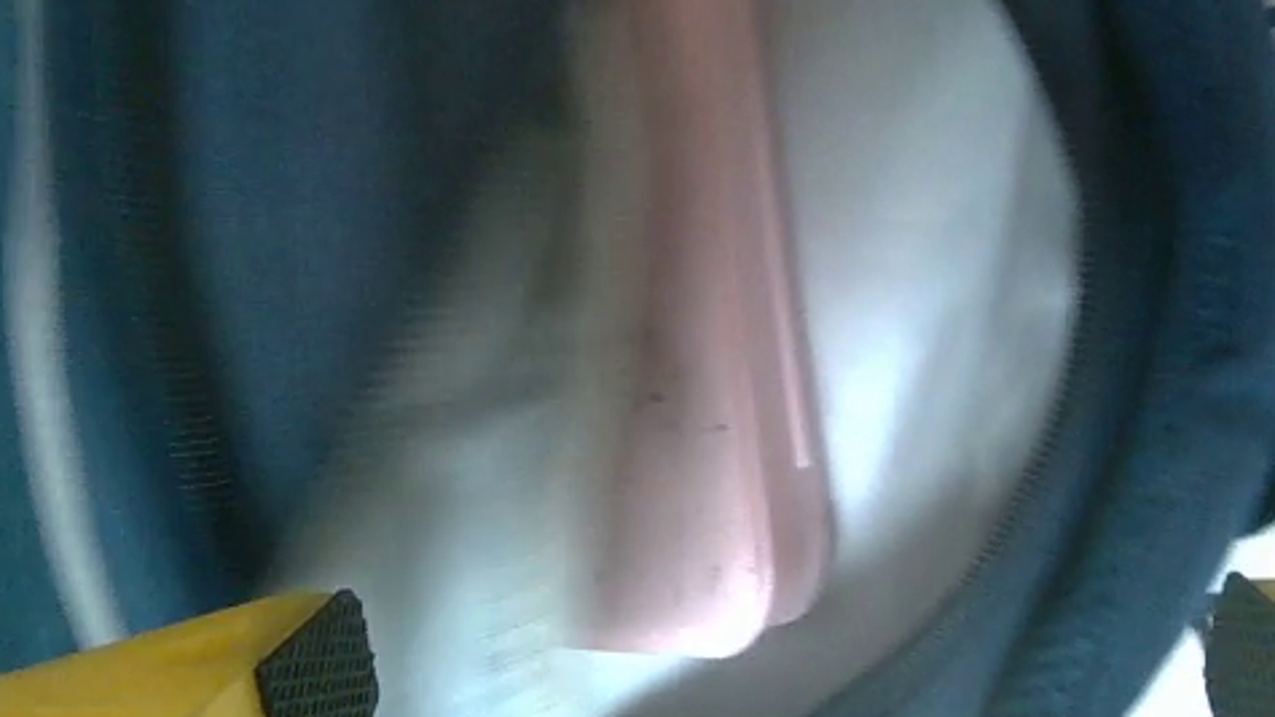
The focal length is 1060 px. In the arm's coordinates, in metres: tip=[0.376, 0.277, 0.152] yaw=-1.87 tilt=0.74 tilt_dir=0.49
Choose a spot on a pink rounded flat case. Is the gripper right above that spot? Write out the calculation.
Pink rounded flat case: at (715, 377)
Spot straight below the gripper: (1096, 479)
Offset right in the image ≈ -0.078 m
Offset up in the image ≈ 0.013 m
Image right, in the arm's axes = (cos(yaw), sin(yaw)) = (cos(-1.87), sin(-1.87)) = (-0.295, -0.956)
Image up, in the arm's axes = (-sin(yaw), cos(yaw)) = (0.956, -0.295)
Move = offset right × image right + offset up × image up = -0.078 × (-0.295, -0.956) + 0.013 × (0.956, -0.295) = (0.035, 0.071) m
New position = tip + move = (0.376, 0.277) + (0.035, 0.071) = (0.411, 0.348) m
Distance to move = √(0.035² + 0.071²) = 0.079 m
Lined up (within 0.02 m)? 0.079 ≥ 0.02, so no
